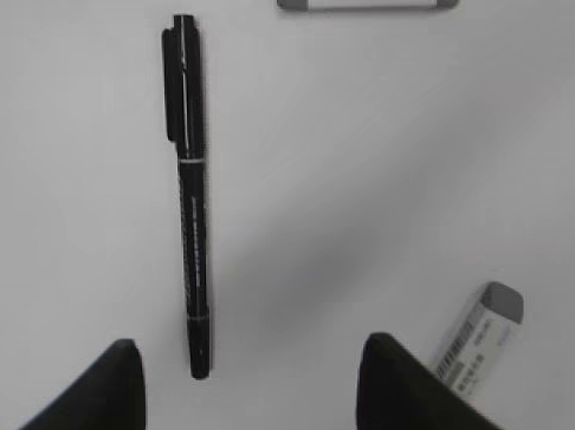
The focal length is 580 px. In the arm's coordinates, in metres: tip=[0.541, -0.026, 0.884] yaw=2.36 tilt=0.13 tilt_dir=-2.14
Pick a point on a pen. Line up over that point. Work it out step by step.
Pen: at (182, 70)
Where the gripper would land: (257, 243)
Offset right in the image ≈ -0.025 m
Offset up in the image ≈ 0.064 m
Image right, in the arm's axes = (cos(yaw), sin(yaw)) = (cos(2.36), sin(2.36)) = (-0.710, 0.704)
Image up, in the arm's axes = (-sin(yaw), cos(yaw)) = (-0.704, -0.710)
Move = offset right × image right + offset up × image up = -0.025 × (-0.710, 0.704) + 0.064 × (-0.704, -0.710) = (-0.027, -0.063) m
Goal = tip + move = (0.541, -0.026) + (-0.027, -0.063) = (0.514, -0.089) m
Distance to move = √((-0.027)² + (-0.063)²) = 0.069 m
Lined up to begin with (within 0.02 m)? 0.069 ≥ 0.02, so no
